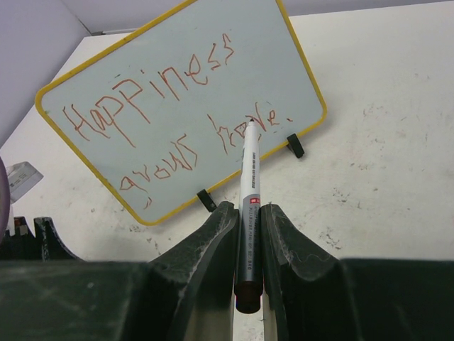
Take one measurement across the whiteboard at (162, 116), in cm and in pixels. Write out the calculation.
Real size ≈ 29.5 cm
Opposite edges: (86, 164), (294, 36)
Size in pixels = sqrt((294 - 86)^2 + (164 - 36)^2) = 244 px
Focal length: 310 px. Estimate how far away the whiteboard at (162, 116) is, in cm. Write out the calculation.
Distance = focal length * real size / size in pixels = 310 * 29.5 / 244 = 37.5 cm
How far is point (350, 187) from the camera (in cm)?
38.6
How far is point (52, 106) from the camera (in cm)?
33.8
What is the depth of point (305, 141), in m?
0.44
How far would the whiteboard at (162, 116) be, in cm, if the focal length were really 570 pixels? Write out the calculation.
Distance = focal length * real size / size in pixels = 570 * 29.5 / 244 = 68.9 cm
